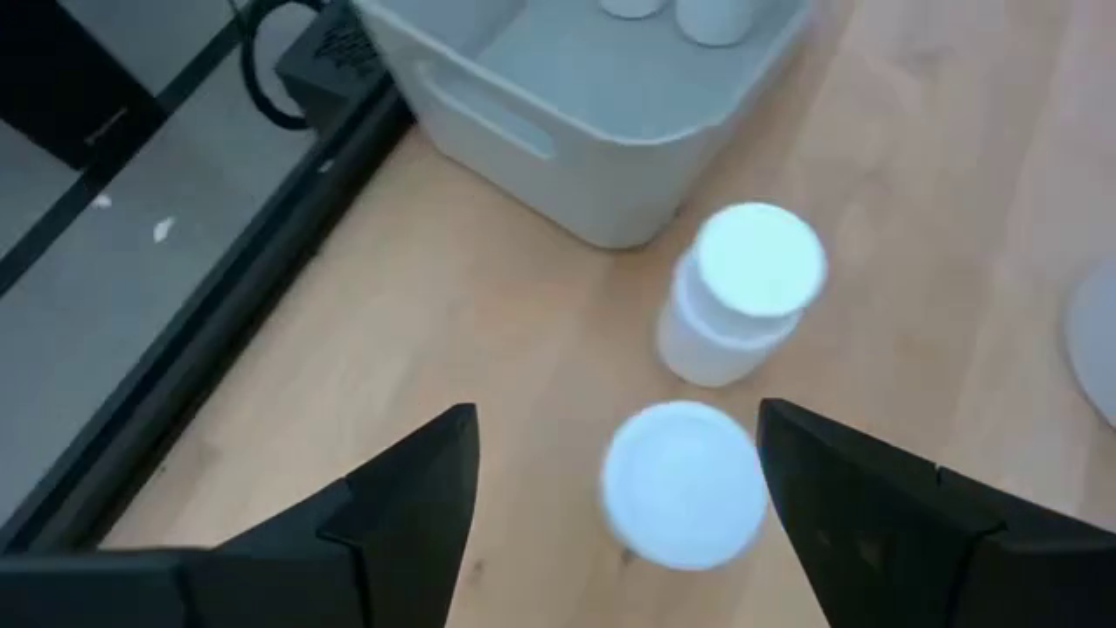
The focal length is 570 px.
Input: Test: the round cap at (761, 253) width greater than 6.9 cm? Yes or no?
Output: no
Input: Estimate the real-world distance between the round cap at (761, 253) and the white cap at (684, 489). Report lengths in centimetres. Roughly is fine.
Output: 7
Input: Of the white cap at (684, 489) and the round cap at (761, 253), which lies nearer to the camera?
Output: white cap
